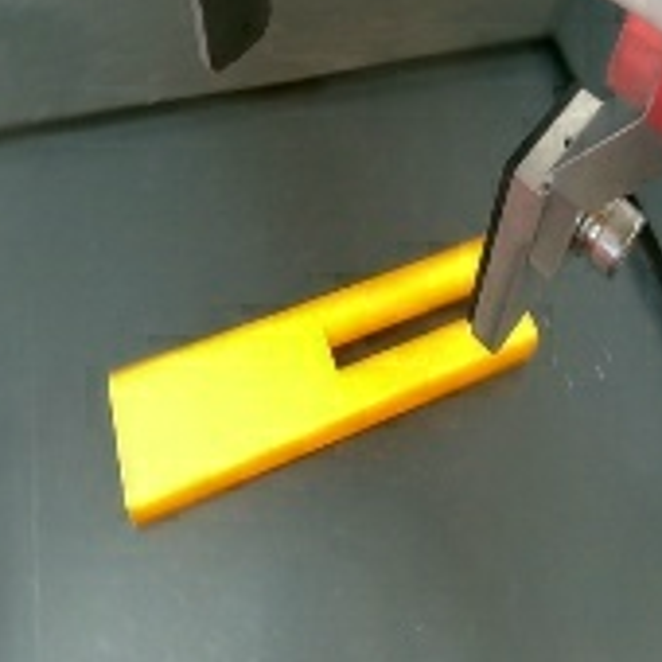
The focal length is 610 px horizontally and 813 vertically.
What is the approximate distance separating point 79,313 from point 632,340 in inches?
8.53

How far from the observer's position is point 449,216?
0.260 m

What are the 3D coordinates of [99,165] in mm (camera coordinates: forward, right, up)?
(257, -100, 54)

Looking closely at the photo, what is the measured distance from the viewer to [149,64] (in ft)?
0.845

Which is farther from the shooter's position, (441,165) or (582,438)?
(441,165)

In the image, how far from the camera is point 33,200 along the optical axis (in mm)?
247

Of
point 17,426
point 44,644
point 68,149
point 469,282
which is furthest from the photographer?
point 68,149

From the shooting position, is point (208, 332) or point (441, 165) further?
point (441, 165)

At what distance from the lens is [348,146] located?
0.888ft

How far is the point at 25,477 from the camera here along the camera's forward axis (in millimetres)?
206

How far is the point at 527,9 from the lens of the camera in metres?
0.290

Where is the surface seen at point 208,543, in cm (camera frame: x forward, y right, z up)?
(20.2, -4.0, -5.2)

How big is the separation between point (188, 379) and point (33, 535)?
62mm

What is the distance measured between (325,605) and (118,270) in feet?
0.405

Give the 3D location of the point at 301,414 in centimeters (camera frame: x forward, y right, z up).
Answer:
(20.5, -1.0, -2.1)

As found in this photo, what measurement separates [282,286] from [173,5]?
0.105 m

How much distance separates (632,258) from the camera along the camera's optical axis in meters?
0.259

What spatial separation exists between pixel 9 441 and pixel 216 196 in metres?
0.105

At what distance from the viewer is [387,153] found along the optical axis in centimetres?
27.1

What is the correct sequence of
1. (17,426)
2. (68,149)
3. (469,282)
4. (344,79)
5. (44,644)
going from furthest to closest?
(344,79) > (68,149) > (469,282) > (17,426) > (44,644)

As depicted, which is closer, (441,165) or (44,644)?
(44,644)

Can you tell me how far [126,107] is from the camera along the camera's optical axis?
0.260 meters

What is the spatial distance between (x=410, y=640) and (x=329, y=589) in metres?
0.028
